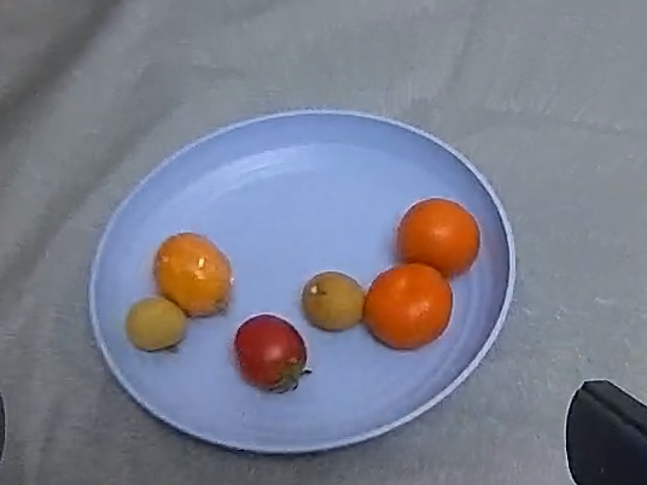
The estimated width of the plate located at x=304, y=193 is eight inches.
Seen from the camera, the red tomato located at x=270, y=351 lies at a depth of fifteen inches.
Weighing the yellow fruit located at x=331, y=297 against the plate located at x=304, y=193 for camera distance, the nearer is the yellow fruit.
